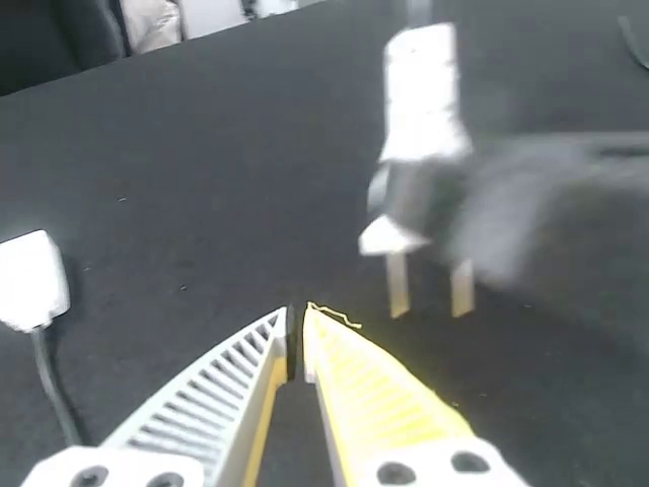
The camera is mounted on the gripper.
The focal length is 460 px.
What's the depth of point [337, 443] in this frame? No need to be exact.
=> 0.09 meters
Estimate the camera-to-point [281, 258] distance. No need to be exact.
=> 0.28 meters
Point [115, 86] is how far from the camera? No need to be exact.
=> 0.40 meters
